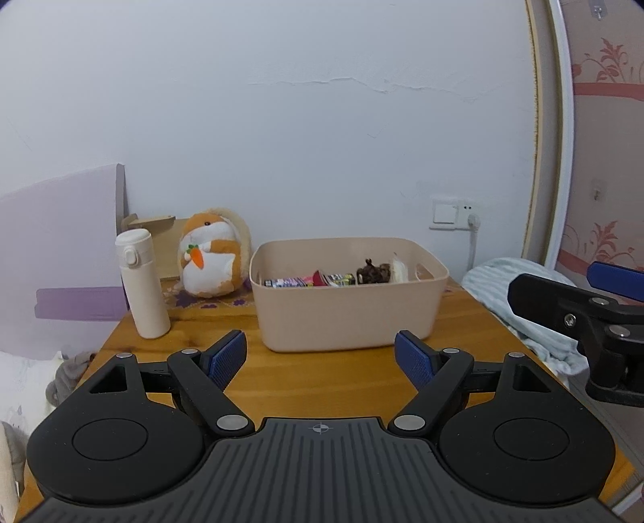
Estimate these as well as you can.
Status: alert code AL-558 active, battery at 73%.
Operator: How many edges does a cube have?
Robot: Twelve edges
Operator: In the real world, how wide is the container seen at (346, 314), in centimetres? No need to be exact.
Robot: about 27 centimeters
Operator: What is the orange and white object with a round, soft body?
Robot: It is a plush toy animal.
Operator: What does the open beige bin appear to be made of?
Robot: Plastic
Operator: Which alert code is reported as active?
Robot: AL-558
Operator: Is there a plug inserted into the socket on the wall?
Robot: Yes, there is.
